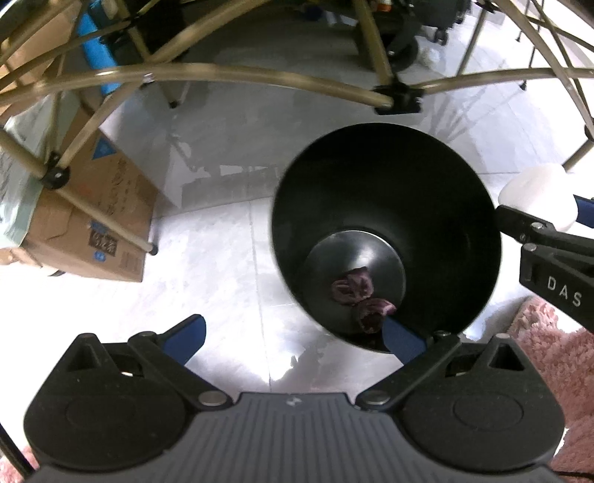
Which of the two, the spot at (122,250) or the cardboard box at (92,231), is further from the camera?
The spot at (122,250) is further.
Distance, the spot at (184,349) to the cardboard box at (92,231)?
Straight line: 37.1 cm.
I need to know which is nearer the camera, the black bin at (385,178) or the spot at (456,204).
The spot at (456,204) is nearer the lens.
